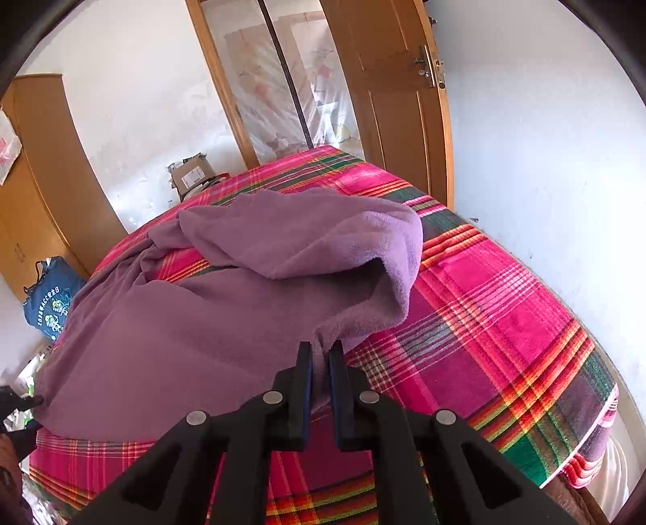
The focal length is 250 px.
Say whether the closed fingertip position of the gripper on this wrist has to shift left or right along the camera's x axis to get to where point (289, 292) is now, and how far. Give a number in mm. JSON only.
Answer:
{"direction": "left", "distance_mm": 27}

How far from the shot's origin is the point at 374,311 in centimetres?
14.1

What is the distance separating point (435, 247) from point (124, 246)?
74.0 centimetres

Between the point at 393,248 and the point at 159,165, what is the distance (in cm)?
156.0

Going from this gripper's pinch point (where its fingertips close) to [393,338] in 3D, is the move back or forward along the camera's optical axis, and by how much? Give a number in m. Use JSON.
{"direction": "forward", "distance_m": 0.021}

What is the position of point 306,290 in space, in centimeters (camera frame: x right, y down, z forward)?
(-1.2, 0.4, 19.4)

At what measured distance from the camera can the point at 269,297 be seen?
20.1 cm

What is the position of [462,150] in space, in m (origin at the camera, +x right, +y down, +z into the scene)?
(0.693, -0.659, 0.939)

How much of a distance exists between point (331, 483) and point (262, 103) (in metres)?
1.81

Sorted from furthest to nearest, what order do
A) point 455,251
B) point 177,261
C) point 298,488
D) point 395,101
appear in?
1. point 395,101
2. point 177,261
3. point 455,251
4. point 298,488

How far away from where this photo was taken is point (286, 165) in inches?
21.20

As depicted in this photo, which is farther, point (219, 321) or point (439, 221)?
point (439, 221)

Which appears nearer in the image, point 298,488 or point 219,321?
point 298,488

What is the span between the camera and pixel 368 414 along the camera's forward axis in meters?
0.07

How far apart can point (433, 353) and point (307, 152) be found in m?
0.63

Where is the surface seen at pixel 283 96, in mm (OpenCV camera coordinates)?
(-251, -1262, 1296)

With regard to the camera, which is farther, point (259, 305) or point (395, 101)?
point (395, 101)

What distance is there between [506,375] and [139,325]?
1.040 feet

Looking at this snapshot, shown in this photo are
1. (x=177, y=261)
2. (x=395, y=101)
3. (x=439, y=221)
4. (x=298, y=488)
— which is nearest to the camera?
(x=298, y=488)

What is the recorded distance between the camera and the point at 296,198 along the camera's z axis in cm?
28.1

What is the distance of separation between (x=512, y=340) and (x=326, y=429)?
12.5 cm

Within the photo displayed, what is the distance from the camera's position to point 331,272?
19.5 cm

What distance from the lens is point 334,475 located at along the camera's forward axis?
0.10m

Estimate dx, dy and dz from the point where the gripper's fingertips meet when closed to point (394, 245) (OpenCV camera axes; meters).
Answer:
(0.044, -0.061, 0.020)

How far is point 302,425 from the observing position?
68mm

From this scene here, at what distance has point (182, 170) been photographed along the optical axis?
43.81 inches

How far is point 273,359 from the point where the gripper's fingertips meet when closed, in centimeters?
4.5
